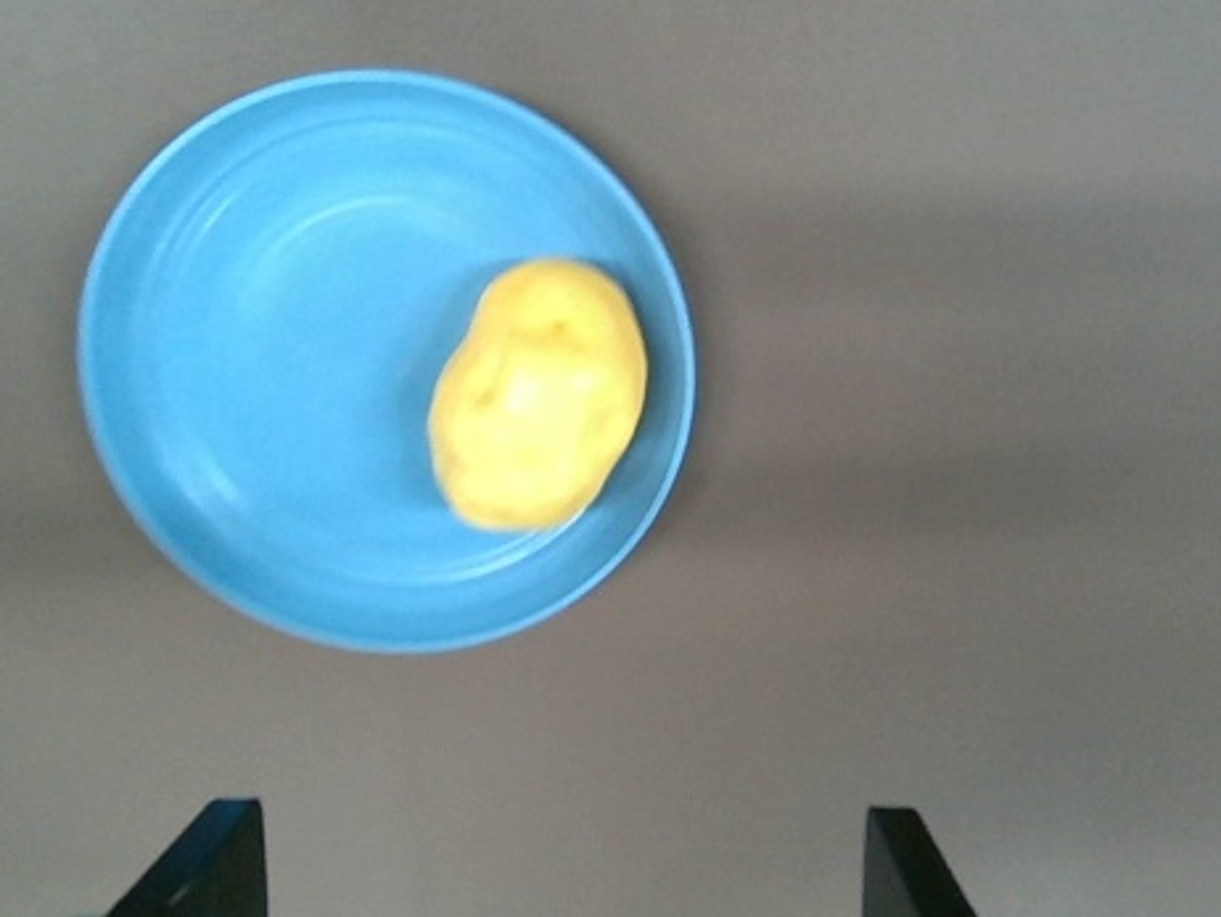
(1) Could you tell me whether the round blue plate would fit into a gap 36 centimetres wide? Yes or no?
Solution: Yes
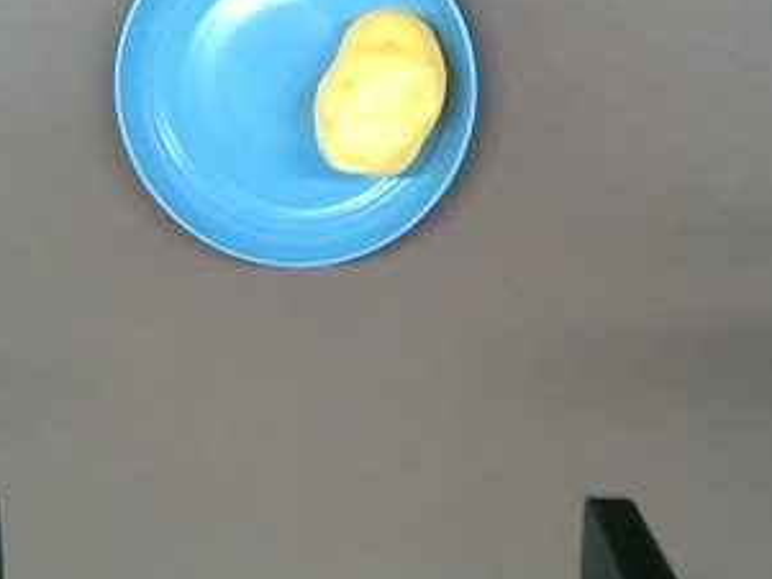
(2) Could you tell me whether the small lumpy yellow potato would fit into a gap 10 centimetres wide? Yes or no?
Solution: Yes
